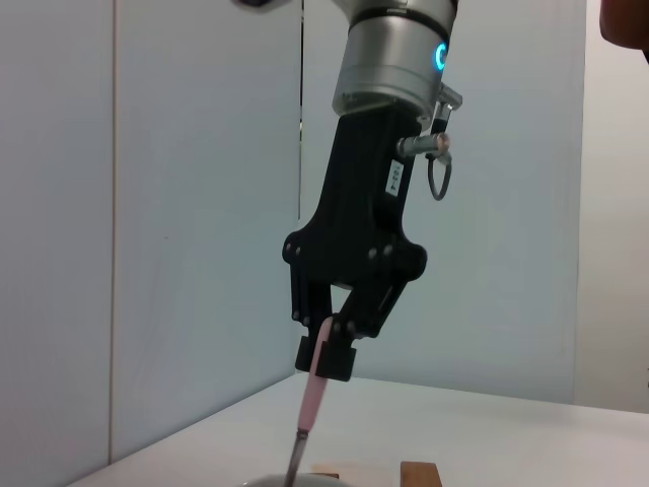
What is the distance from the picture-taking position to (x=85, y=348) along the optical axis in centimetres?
55.0

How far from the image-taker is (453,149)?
2.946 feet

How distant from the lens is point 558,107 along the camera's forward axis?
0.859 m

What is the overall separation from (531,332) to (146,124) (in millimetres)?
583

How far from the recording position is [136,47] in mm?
602

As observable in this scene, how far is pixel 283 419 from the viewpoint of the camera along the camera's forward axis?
724mm

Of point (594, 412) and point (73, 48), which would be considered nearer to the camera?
point (73, 48)

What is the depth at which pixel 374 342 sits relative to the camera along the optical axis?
3.070ft

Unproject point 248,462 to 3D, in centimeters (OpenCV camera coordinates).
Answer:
(-6.6, 20.7, 59.5)

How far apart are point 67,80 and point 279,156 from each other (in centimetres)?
40.4

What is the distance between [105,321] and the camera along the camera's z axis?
573 mm

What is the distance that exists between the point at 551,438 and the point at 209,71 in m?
0.560

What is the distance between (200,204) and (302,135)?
0.307 metres

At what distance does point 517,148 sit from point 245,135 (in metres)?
0.380

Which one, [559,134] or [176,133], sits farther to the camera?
[559,134]

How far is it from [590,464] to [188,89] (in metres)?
0.564

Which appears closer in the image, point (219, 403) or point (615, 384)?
point (219, 403)

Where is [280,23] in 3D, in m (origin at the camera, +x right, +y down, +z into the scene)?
(-0.053, -0.318, 0.889)

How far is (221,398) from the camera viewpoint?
0.763 meters

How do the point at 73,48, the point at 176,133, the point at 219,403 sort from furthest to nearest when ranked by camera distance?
the point at 219,403 > the point at 176,133 > the point at 73,48

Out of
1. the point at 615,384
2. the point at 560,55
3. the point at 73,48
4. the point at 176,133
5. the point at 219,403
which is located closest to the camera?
the point at 73,48

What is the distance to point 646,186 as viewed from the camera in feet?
6.022

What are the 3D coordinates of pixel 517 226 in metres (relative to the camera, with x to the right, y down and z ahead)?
(0.281, -0.027, 0.872)
